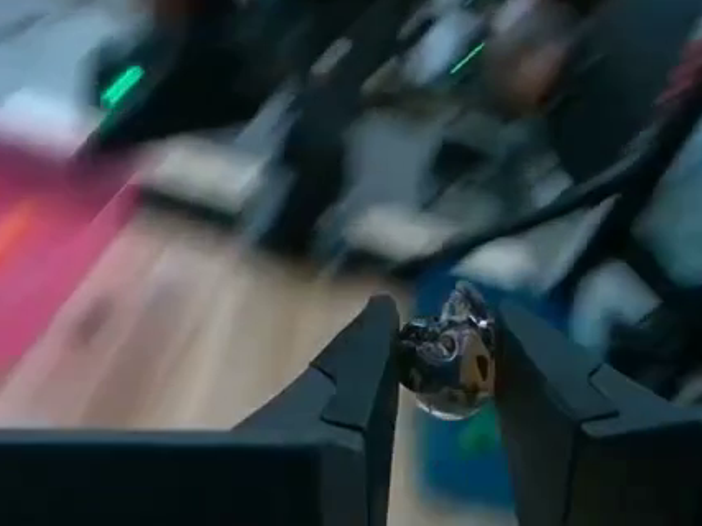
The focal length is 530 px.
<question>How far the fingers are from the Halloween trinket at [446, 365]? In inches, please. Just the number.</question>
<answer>0.7</answer>
